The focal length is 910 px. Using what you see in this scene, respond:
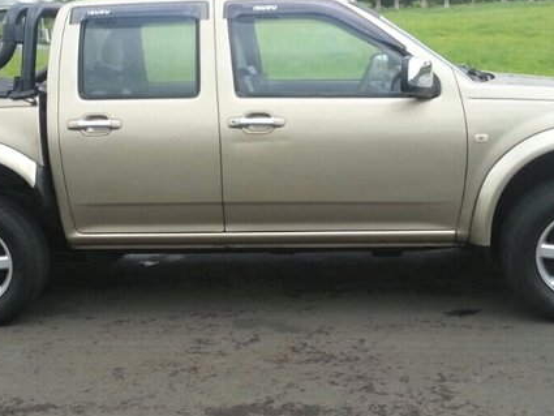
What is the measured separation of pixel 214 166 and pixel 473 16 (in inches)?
1248

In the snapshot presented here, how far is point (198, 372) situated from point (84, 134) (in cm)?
149

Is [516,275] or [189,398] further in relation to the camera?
[516,275]

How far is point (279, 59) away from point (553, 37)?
73.6ft

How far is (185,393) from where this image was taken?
4.29 metres

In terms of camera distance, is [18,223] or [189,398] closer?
[189,398]

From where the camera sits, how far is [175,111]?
198 inches

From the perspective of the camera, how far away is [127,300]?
5781 millimetres

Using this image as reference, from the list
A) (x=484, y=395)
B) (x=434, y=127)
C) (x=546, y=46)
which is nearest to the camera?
(x=484, y=395)

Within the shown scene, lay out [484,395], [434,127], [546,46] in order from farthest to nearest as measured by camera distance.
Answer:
[546,46], [434,127], [484,395]

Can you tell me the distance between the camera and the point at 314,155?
4998 millimetres

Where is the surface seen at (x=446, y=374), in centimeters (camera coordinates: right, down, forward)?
(82, 81, 443)

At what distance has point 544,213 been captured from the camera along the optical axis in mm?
4961

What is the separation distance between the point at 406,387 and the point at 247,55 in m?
2.05

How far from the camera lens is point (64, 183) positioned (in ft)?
16.7

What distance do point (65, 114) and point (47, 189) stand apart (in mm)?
448

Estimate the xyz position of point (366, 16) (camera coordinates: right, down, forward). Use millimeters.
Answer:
(508, -1087, 5169)

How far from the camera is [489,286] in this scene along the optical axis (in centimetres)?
585

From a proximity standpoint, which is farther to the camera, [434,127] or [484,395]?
[434,127]

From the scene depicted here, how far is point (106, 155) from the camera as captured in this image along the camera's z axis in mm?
5045

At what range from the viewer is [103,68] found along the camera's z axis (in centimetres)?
515

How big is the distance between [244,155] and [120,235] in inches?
35.1

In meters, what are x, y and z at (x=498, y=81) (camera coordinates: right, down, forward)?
(1.28, -0.73, 5.30)
